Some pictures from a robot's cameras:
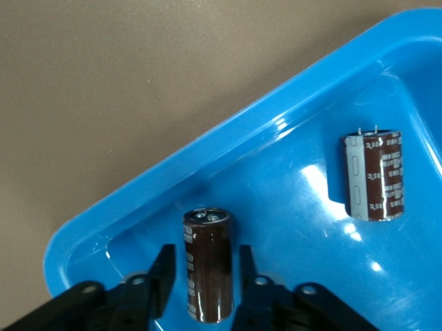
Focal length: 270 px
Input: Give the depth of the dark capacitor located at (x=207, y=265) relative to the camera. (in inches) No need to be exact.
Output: Around 6 inches.
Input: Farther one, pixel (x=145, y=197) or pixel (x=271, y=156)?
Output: I'd go with pixel (x=271, y=156).
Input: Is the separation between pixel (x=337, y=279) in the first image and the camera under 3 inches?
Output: no
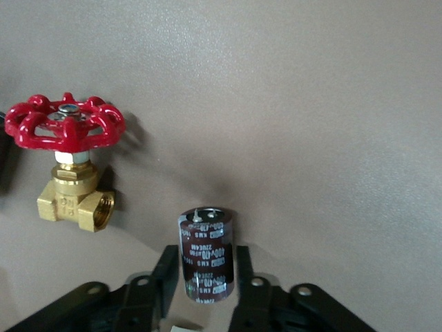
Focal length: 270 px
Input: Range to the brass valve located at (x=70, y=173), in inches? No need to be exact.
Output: It's roughly 6 inches from the lens.
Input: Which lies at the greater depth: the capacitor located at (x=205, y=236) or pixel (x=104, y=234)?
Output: Pixel (x=104, y=234) is the farther one.
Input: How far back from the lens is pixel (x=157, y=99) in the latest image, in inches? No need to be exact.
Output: Looks like 6 inches.
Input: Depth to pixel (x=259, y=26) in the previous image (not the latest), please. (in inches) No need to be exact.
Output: It's about 6 inches away.
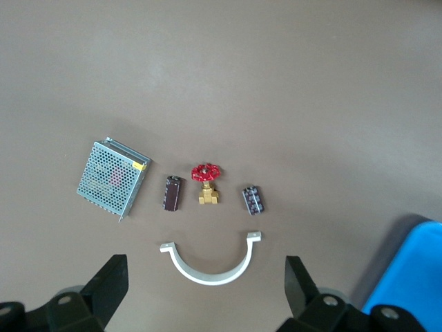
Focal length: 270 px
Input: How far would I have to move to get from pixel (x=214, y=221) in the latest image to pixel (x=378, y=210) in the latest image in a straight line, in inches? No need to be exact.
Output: 12 inches
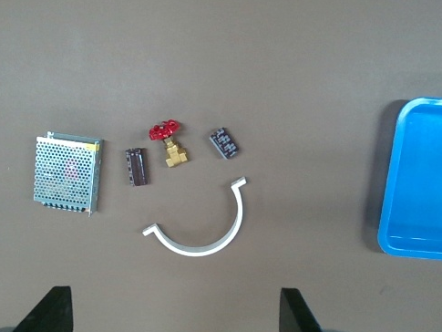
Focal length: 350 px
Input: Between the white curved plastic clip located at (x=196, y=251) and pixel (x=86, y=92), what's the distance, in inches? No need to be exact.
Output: roughly 13 inches
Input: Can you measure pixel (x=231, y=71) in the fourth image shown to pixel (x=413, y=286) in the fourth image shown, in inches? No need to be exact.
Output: Roughly 20 inches.
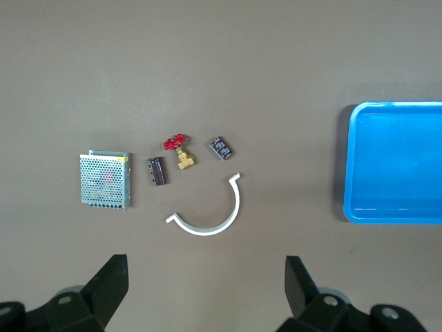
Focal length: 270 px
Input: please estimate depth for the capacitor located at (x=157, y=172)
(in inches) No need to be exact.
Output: It's roughly 24 inches from the lens.
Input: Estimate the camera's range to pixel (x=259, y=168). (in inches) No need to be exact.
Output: Maybe 24 inches.
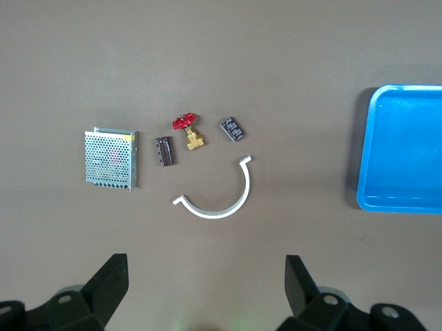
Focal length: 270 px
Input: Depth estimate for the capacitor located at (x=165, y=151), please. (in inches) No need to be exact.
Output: It's roughly 23 inches from the lens.
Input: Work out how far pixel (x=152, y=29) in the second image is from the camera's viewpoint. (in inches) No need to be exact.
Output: It's 6 inches away.
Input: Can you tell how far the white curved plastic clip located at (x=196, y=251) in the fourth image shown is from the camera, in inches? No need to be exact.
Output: 24 inches from the camera.
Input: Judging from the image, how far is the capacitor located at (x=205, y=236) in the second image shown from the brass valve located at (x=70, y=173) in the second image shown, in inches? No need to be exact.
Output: Around 3 inches.
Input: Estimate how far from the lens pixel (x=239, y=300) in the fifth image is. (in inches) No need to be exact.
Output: Roughly 26 inches.
